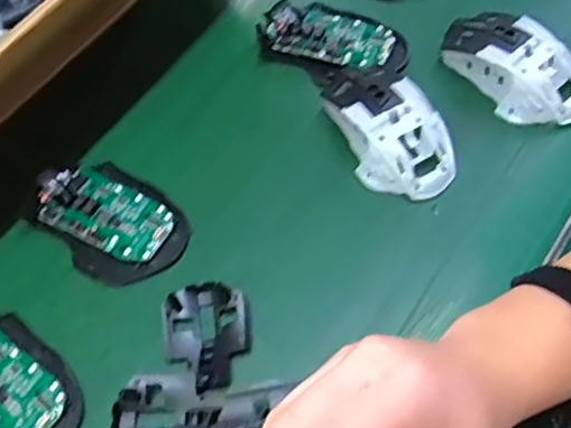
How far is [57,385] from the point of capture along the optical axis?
15.73 inches

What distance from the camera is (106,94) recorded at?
27.51 inches

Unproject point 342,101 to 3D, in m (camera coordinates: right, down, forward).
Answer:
(0.040, -0.077, 0.461)

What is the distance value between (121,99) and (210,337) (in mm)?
367

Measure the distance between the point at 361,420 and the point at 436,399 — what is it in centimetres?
3.1

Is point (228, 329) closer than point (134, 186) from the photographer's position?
Yes

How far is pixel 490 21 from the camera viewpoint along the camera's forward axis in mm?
481

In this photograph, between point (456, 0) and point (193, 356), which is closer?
point (193, 356)

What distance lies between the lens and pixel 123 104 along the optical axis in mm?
701

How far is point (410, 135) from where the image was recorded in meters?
0.443

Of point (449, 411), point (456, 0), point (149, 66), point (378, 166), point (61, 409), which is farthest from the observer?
point (456, 0)

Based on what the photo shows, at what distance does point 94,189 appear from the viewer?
1.551ft

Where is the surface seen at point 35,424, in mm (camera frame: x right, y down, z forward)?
(-144, 122, 389)

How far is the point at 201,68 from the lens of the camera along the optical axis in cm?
54.7

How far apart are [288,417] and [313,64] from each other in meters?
0.325

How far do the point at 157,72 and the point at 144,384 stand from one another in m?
0.371

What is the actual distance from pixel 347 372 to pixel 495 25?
31.4 cm

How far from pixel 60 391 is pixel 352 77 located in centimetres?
28.2

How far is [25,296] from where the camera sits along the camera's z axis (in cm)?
43.6

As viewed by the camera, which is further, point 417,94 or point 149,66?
point 149,66

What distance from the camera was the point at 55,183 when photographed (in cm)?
45.6

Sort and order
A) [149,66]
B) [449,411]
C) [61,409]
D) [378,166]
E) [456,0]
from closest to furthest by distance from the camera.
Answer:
1. [449,411]
2. [61,409]
3. [378,166]
4. [149,66]
5. [456,0]

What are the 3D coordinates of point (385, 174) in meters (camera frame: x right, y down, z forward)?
(0.067, -0.026, 0.445)
